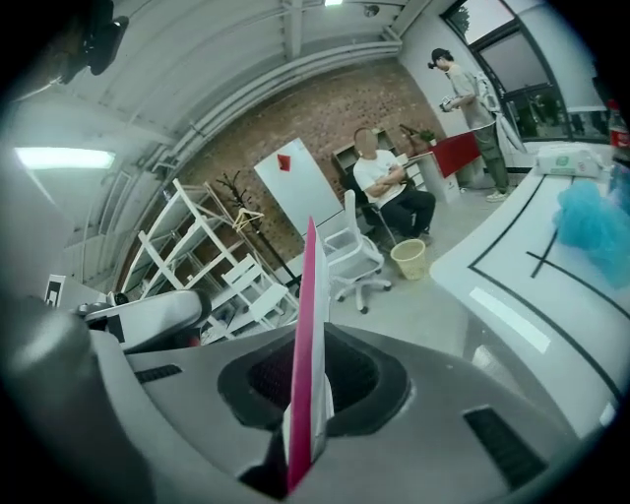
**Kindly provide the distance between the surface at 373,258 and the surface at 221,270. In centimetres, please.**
225cm

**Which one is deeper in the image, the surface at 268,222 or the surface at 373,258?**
the surface at 268,222

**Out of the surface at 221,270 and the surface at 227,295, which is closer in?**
the surface at 227,295

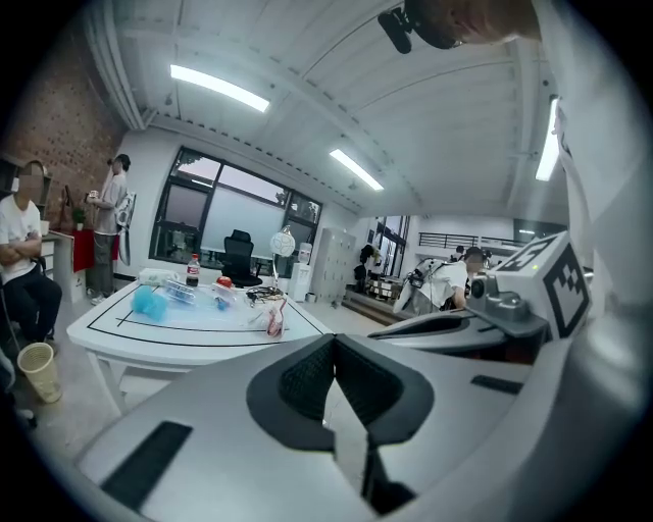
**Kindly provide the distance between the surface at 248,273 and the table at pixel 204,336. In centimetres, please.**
234cm

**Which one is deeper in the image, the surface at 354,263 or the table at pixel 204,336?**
the surface at 354,263

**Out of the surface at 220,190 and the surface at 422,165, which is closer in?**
the surface at 422,165

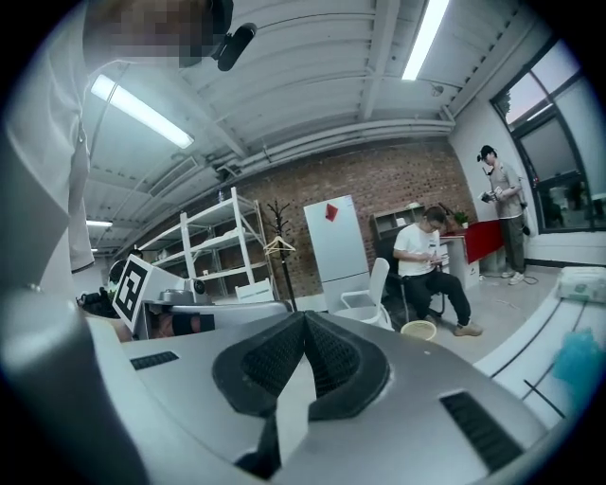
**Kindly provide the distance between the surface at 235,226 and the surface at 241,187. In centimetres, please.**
71cm

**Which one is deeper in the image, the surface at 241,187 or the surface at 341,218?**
the surface at 241,187

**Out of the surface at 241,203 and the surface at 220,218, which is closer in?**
the surface at 241,203

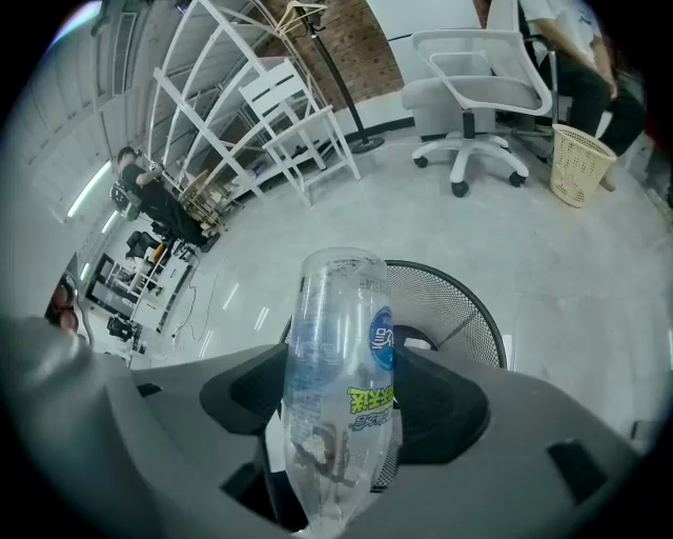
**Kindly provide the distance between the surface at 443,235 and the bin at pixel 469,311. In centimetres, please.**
41cm

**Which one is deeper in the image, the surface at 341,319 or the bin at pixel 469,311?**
the bin at pixel 469,311

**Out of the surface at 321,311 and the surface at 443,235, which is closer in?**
the surface at 321,311

